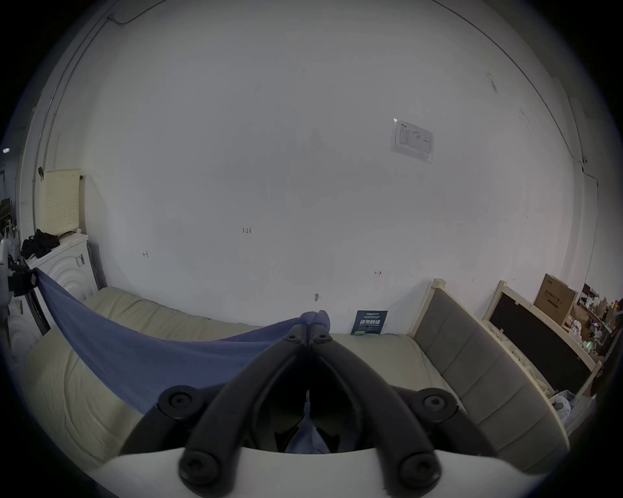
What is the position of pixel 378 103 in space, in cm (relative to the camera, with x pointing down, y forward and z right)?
(-64.2, 61.2, 29.6)

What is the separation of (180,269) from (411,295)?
1.220 metres

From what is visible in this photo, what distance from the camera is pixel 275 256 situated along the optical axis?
792mm

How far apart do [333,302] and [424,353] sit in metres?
0.544

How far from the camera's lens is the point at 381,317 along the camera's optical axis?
91.0cm

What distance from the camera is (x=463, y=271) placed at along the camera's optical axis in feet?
2.782

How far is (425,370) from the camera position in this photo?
23.28 inches

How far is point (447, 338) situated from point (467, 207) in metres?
0.676

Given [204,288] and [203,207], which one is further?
[204,288]

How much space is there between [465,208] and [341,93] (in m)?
0.837

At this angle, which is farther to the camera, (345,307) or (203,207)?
(345,307)

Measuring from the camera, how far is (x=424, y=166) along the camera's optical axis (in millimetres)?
693

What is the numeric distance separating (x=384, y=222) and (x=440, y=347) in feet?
2.088

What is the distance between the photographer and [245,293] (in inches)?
32.83

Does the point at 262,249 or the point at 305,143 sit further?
the point at 262,249

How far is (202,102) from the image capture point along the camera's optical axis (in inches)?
22.46

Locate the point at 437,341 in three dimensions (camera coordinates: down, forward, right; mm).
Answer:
(428, 651, 582)

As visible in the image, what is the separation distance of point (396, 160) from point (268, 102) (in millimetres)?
599

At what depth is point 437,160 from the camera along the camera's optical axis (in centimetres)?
68.0

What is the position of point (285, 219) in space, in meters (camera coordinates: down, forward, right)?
(-0.124, 0.749, -0.109)

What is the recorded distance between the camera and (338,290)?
85.2cm
